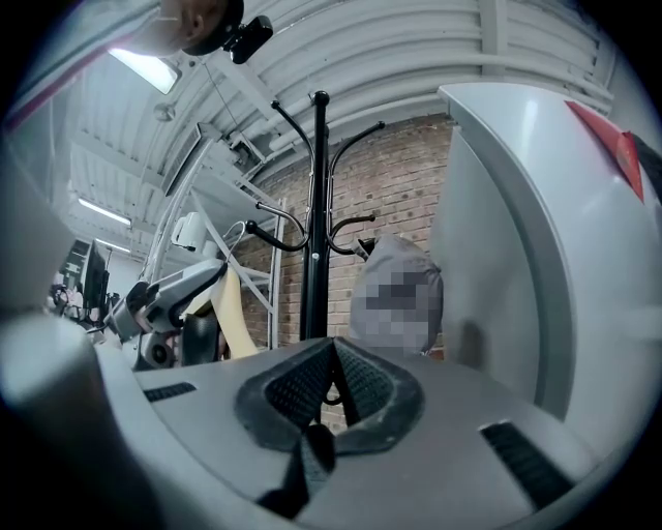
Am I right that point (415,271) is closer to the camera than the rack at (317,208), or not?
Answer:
Yes.
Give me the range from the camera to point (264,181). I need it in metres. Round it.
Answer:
About 1.45 m.
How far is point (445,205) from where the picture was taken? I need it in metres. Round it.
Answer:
About 0.33 m.
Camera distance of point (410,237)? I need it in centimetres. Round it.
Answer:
About 71 cm.
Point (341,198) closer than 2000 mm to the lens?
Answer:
Yes.
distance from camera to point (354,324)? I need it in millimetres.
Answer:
About 185 mm.
